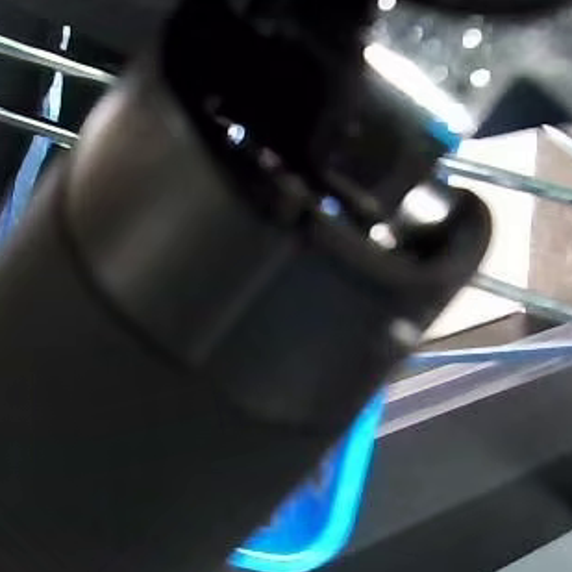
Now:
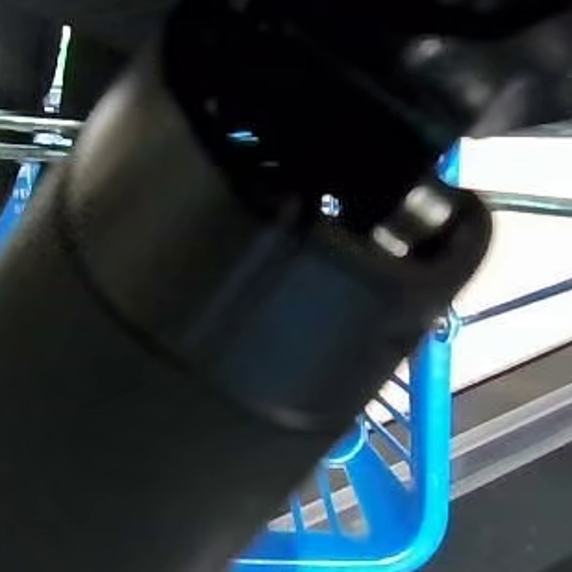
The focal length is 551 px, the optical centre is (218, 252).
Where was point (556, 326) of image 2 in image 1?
[479, 306]
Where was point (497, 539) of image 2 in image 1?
[405, 479]
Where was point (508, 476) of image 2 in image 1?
[421, 425]
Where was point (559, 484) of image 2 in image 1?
[464, 436]
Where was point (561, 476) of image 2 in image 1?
[466, 430]
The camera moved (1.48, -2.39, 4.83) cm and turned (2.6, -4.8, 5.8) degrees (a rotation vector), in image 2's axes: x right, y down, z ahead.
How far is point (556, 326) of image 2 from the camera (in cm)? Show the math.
Match in image 1: (479, 306)
Lens distortion: small
With the camera's turn undone = (479, 306) rotated by (-2.6, 4.8, -5.8) degrees = (545, 304)
Shift in y = 304 − 326 = -22 px
Pixels from centre = 304 − 252 = 52 px
Depth = (focal length × move down − pixels from centre × move ahead) ÷ shift = (551 × (-2.39) − 52 × 4.83) ÷ (-22) = (-1316.89 − 251.16) ÷ (-22) = -1568.05 ÷ (-22) = 71.3 cm
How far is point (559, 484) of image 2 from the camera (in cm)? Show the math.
Match in image 1: (464, 436)
Lens distortion: small
With the camera's turn undone = (464, 436) rotated by (-2.6, 4.8, -5.8) degrees = (546, 443)
Shift in y = 443 − 484 = -41 px
Pixels from centre = 443 − 252 = 191 px
Depth = (focal length × move down − pixels from centre × move ahead) ÷ shift = (551 × (-2.39) − 191 × 4.83) ÷ (-41) = (-1316.89 − 922.53) ÷ (-41) = -2239.42 ÷ (-41) = 54.6 cm
